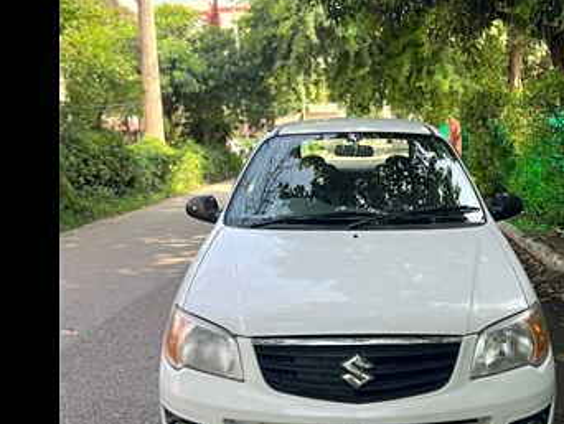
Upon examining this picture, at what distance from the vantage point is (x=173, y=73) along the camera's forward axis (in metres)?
20.0

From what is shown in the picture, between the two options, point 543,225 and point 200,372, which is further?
point 543,225

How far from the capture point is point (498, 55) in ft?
40.7

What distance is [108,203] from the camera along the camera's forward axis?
11959 mm

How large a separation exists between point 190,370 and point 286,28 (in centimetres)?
1595

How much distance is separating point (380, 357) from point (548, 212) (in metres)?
5.74

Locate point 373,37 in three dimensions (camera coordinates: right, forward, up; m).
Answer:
(1.80, 10.97, 3.47)

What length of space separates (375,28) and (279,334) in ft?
28.2

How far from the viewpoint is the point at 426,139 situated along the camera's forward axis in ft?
11.3

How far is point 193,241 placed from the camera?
8543mm

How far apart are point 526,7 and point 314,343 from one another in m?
5.94

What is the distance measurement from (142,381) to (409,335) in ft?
7.39

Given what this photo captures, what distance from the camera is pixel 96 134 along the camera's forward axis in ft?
42.0

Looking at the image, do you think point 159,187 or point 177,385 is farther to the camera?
point 159,187

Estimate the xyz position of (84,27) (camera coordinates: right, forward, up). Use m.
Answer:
(-4.05, 12.21, 3.84)

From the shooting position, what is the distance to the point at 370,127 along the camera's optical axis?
357 centimetres

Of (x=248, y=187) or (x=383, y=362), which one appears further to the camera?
(x=248, y=187)

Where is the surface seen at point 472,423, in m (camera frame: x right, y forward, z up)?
(0.67, 1.97, -0.75)

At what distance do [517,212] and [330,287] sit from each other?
149 cm

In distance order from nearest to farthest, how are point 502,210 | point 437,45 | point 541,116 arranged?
point 502,210
point 541,116
point 437,45

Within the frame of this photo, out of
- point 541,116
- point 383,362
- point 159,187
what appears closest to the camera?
point 383,362

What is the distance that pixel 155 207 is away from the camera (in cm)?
1267

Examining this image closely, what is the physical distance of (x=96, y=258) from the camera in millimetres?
7647
